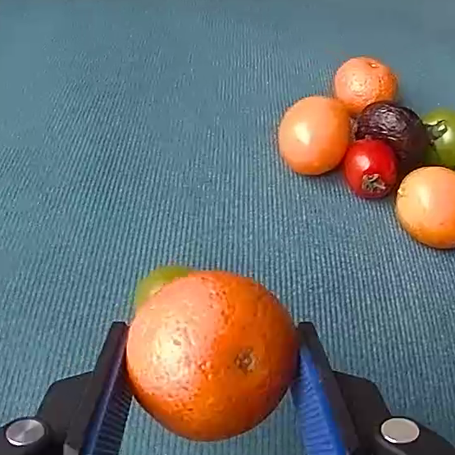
Not the length, the width: how wide is the smooth orange fruit at <211, 345>?
(A) 9 mm (B) 37 mm (C) 76 mm (D) 18 mm
B
Let me know the depth of the dark avocado.
(A) 142 mm (B) 234 mm
B
how far away is the smooth orange fruit at <211, 345> from the camera in this shot
(A) 99 mm (B) 59 mm
A
